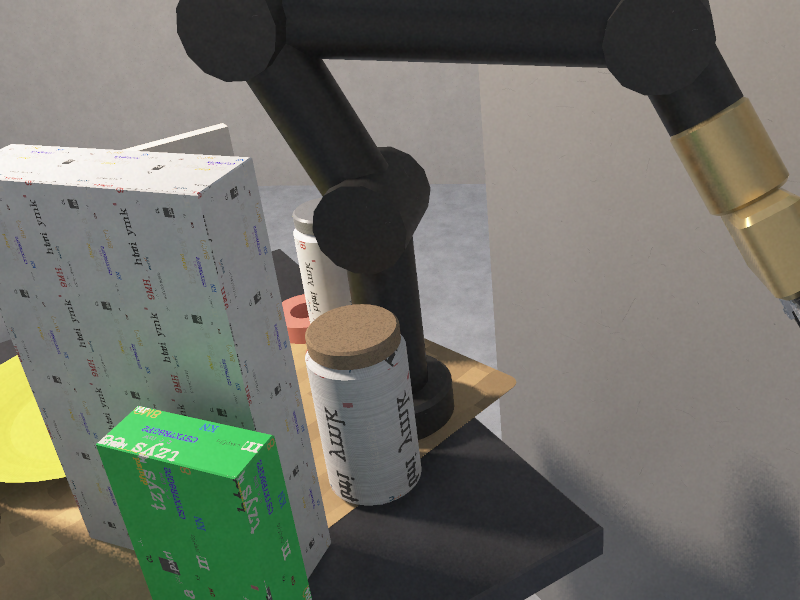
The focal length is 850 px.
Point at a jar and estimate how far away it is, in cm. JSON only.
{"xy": [363, 403], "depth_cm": 59.6}
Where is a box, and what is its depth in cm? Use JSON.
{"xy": [148, 311], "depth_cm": 49.4}
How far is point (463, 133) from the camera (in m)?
3.095
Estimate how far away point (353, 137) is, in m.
0.612
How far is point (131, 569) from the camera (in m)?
0.621
